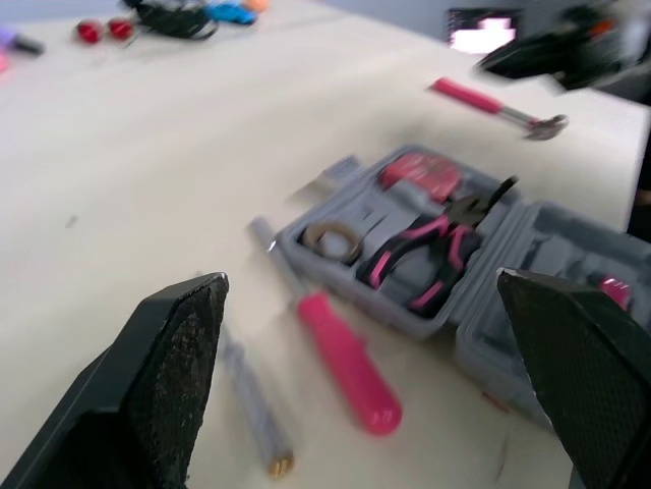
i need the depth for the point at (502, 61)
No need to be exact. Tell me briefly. 335 mm, roughly.
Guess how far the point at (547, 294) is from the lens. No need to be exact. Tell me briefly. 81 mm, roughly.
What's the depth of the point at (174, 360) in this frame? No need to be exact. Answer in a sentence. I'd say 69 mm.
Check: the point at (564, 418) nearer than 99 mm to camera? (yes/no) Yes
